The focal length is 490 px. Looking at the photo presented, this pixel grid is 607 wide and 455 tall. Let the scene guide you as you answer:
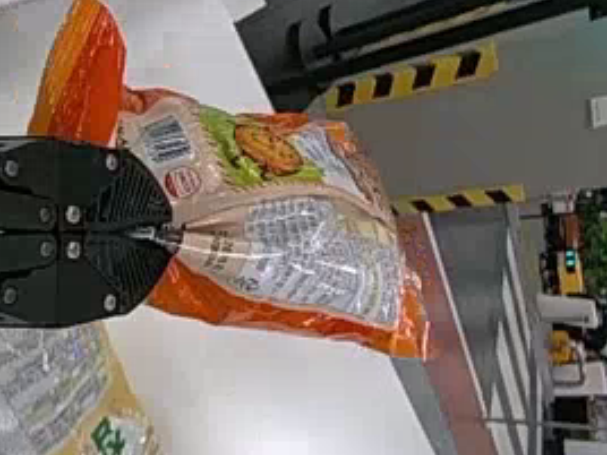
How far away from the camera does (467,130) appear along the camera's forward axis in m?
2.128

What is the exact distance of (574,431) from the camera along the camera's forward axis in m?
8.359

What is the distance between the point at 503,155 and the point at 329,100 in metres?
0.824

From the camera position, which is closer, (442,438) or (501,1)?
(501,1)

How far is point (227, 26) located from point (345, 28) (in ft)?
7.457

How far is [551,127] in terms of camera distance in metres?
1.987

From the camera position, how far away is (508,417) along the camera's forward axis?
5400mm

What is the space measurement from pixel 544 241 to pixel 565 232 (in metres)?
0.336

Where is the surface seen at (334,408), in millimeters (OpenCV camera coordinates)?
(41, 243, 655)

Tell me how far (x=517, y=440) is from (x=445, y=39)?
5848mm

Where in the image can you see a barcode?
[166,139]

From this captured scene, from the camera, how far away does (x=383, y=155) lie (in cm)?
235.0

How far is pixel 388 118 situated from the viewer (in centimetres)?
225.1

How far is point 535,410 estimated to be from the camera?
727.8 cm

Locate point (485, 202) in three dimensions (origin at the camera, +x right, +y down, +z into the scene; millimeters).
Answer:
(857, -117, 2275)

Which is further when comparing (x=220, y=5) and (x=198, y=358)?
(x=220, y=5)

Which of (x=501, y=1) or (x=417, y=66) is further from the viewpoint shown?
(x=417, y=66)

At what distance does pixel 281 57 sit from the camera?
6.748 ft
